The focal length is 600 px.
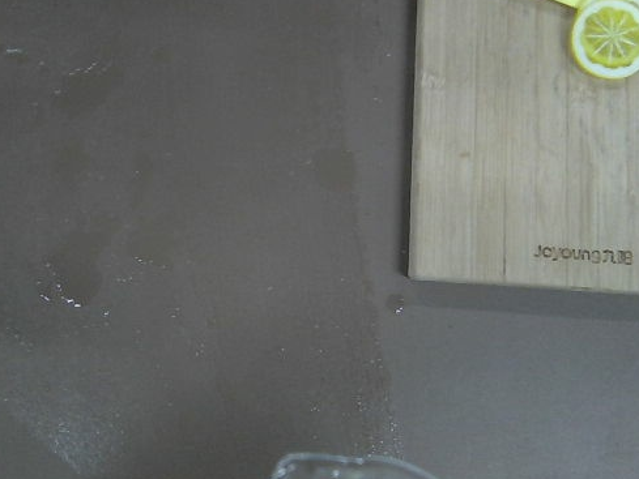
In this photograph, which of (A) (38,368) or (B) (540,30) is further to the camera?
(B) (540,30)

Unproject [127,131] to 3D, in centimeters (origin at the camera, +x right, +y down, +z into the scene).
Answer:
(-13.9, -7.9, 43.6)

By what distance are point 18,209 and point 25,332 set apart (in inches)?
3.41

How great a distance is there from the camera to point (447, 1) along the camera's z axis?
0.452 metres

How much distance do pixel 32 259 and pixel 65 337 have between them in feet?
0.198

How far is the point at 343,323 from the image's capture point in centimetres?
42.6

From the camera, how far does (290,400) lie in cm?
41.5

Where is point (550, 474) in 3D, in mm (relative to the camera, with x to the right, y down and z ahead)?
(160, 163, 421)

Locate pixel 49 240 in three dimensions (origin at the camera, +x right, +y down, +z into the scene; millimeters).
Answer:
(-190, 1, 419)

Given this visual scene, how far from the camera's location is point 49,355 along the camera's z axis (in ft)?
1.334

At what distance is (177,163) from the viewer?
43.5 cm

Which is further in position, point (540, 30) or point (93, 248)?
point (540, 30)

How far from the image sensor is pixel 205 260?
0.426m

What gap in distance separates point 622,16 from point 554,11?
0.047 m

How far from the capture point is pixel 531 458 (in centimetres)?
42.2

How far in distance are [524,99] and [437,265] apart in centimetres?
13.9

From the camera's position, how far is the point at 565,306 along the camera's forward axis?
440 millimetres

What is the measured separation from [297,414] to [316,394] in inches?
0.75

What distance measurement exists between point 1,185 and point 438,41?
330 millimetres

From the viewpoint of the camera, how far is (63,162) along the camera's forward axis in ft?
1.406
